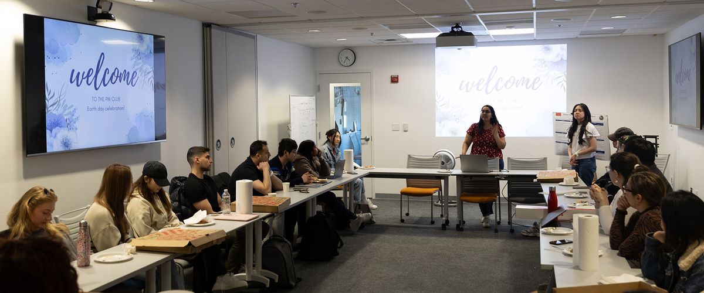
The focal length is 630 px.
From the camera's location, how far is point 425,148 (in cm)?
1041

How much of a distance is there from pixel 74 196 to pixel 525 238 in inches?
186

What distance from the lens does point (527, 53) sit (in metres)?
9.82

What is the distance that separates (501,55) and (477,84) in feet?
1.93

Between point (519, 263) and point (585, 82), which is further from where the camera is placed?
point (585, 82)

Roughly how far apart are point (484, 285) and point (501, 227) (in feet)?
8.36

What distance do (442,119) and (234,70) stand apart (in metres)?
3.85

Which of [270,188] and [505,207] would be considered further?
[505,207]

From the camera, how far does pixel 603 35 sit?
916 cm

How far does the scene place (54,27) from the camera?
4.96m

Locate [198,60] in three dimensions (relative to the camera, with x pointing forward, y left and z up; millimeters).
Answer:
(7180, 1757, 987)

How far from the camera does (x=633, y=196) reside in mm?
3430

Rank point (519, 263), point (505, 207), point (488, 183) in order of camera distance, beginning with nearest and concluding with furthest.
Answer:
1. point (519, 263)
2. point (488, 183)
3. point (505, 207)

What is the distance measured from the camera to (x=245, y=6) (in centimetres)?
604

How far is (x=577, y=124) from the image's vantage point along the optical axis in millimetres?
7645

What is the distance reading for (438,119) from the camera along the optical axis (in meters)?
10.3

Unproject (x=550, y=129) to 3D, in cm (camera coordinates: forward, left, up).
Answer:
(984, -311, 27)

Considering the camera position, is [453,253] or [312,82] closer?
[453,253]

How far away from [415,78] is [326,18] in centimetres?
351

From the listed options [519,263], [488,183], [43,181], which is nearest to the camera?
[43,181]

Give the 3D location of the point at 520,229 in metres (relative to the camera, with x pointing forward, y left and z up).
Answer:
(7.56, -2.03, -1.00)

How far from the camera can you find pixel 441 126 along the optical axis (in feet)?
33.8

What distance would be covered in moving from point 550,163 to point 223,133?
5154 millimetres
